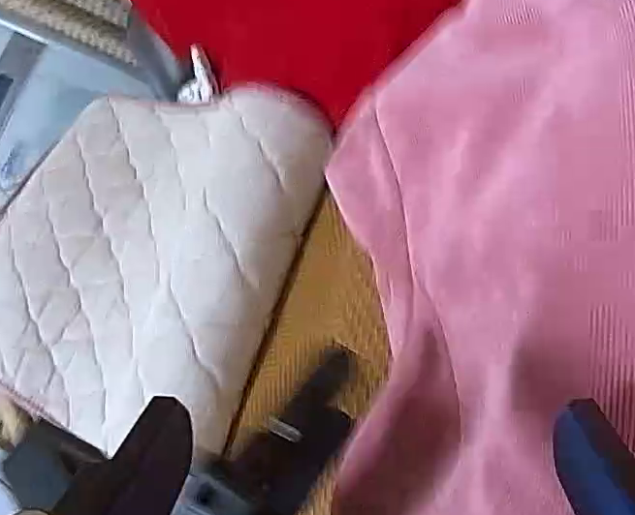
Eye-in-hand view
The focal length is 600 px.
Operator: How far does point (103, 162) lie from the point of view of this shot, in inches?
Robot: 35.2
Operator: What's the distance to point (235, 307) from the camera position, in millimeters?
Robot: 582
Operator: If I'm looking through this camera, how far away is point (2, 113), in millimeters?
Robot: 1256
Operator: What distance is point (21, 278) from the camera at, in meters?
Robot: 0.897
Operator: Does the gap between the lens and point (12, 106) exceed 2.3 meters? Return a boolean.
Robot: False
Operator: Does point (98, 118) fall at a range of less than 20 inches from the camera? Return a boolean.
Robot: False
